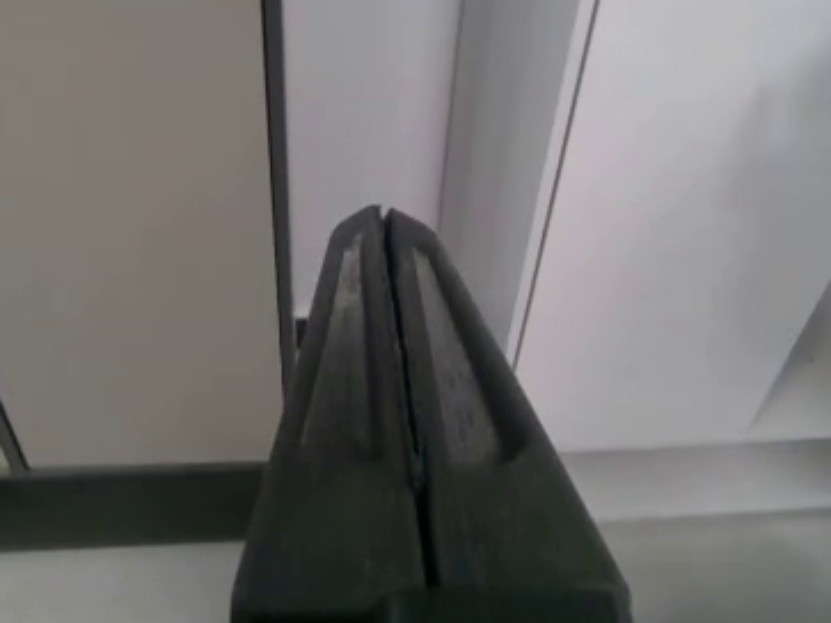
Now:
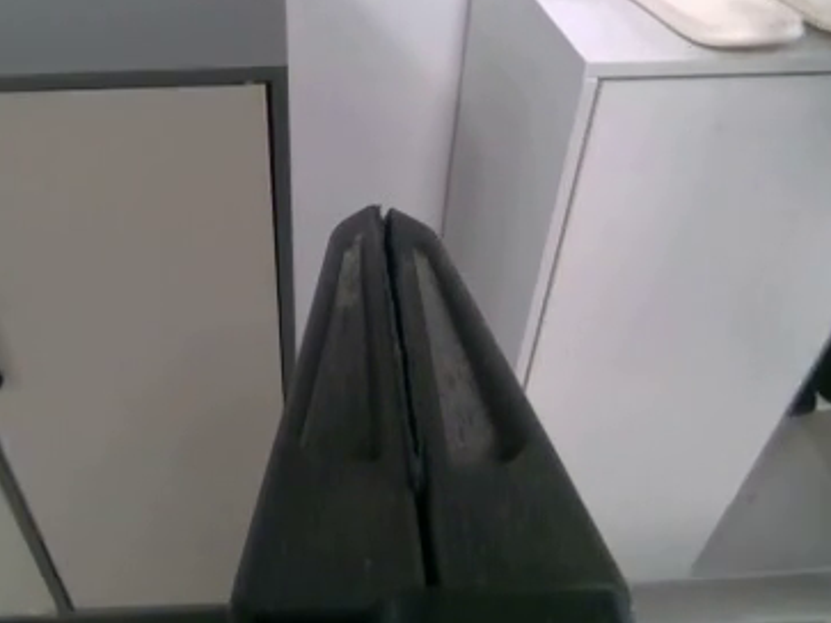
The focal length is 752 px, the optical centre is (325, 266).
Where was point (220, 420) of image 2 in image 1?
[191, 170]
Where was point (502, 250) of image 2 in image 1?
out of view
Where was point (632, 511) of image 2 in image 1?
[686, 336]
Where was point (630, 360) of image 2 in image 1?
[696, 89]
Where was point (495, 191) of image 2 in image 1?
out of view
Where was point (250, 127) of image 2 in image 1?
out of view
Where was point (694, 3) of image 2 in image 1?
out of view
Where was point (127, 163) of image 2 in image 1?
out of view
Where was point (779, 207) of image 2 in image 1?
out of view
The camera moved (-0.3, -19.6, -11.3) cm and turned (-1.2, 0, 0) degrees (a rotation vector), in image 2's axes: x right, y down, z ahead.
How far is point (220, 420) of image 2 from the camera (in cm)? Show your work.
Match in image 1: (191, 170)
Lens distortion: small
With the camera's turn undone = (191, 170) rotated by (1.2, 0, 0) degrees = (191, 154)
Shift in y = 154 - 420 = -266 px
Pixels from centre = 154 - 266 = -112 px
Depth = (focal length × move down - pixels from centre × move ahead) / shift = (752 × (-19.6) - (-112) × (-11.3)) / (-266) = (-14739.2 - 1265.6) / (-266) = -16004.8 / (-266) = 60.2 cm
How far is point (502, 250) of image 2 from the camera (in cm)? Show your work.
Match in image 1: out of view, so can't triangulate
Estimated depth ≈ 61.1 cm
